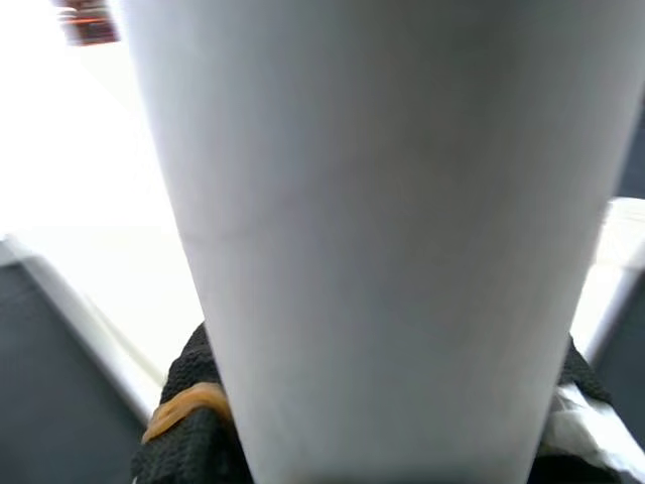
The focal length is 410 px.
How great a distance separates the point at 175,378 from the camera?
6.6 centimetres

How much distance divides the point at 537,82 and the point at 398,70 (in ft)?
0.05

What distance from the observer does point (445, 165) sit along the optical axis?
4.5cm

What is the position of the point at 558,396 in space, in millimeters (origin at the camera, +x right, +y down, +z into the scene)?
(37, 25, 63)

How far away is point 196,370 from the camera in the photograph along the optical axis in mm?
66

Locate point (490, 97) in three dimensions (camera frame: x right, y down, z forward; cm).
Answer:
(1.8, -1.5, 4.3)

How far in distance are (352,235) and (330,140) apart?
0.01m

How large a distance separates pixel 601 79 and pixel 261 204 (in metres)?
0.04

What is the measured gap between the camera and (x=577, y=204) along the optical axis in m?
0.05

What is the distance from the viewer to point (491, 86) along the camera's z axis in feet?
0.14

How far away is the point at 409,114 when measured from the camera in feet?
0.14

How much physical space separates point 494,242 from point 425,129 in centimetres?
1.6

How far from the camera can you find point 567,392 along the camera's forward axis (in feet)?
0.21

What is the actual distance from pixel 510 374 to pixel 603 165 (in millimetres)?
31

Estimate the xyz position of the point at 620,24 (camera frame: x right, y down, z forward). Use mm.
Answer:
(31, -22, 42)

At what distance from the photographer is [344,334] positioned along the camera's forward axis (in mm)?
54

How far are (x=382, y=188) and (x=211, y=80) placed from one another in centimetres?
2.3

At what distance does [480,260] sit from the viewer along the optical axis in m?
0.05
